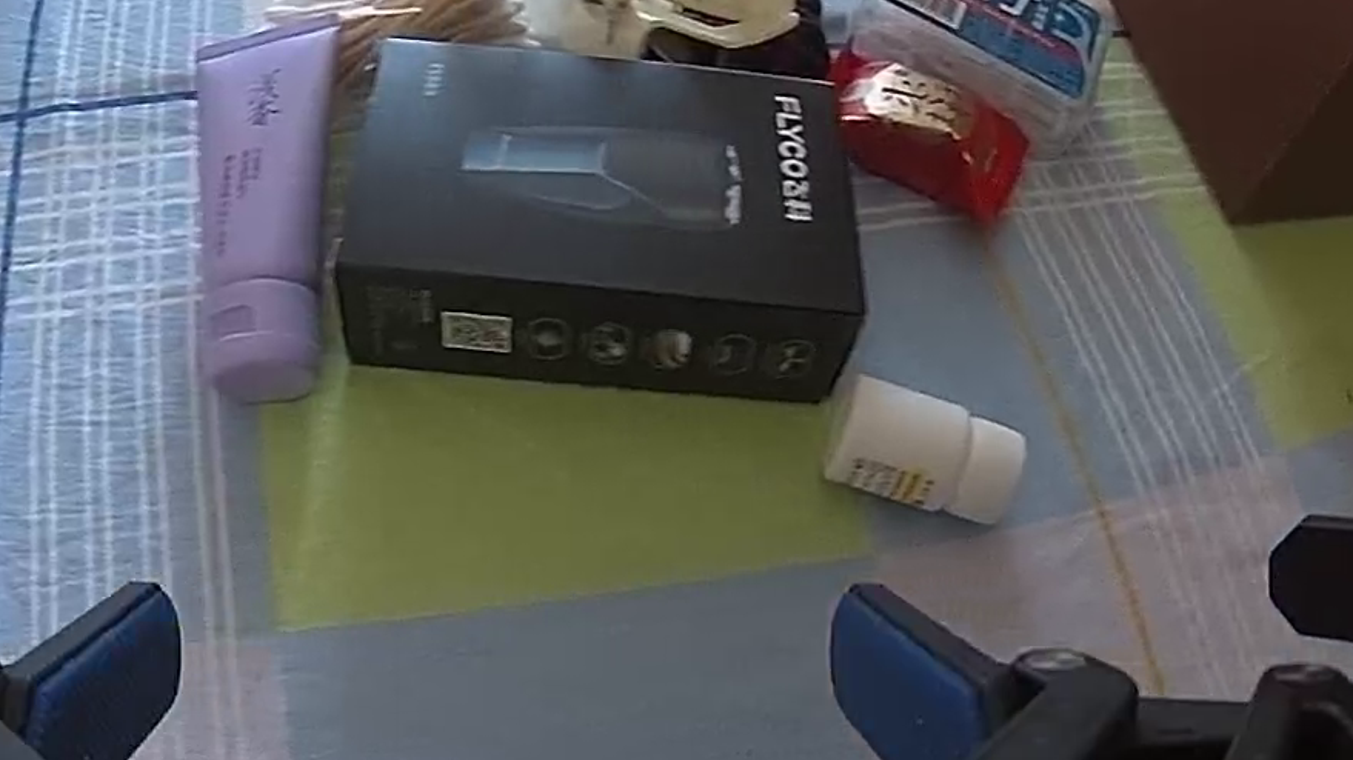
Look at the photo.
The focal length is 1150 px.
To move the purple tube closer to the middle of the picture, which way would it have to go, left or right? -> Right
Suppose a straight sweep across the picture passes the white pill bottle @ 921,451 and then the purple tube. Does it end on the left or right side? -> Left
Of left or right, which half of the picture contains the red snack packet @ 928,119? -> Right
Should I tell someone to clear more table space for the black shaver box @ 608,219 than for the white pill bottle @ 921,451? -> Yes
